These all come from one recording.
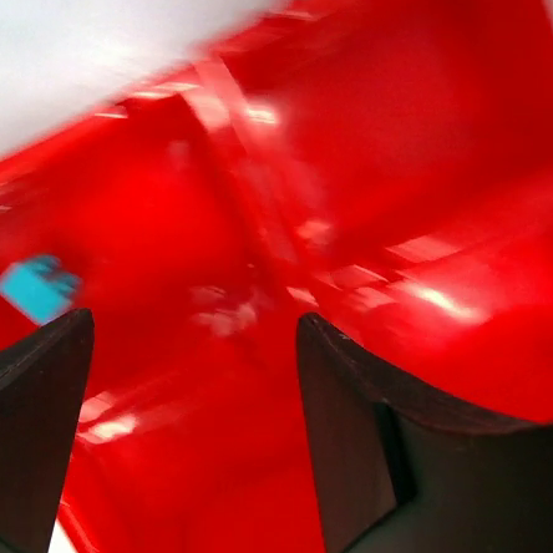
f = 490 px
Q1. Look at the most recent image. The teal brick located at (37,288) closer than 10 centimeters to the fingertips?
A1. no

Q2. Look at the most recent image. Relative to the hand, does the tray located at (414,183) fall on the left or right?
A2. Relative to the gripper, the tray located at (414,183) is on the right.

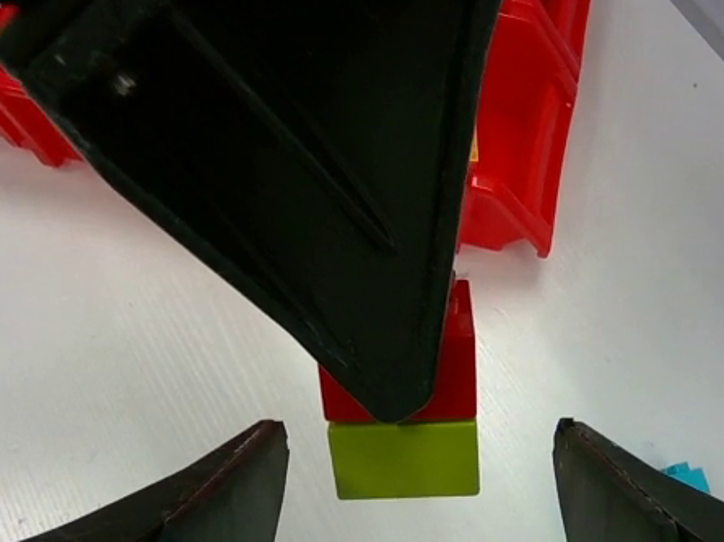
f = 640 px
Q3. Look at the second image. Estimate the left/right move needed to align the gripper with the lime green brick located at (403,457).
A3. Relative to the jaws, the side-to-side position of the lime green brick located at (403,457) is 0.3 centimeters left.

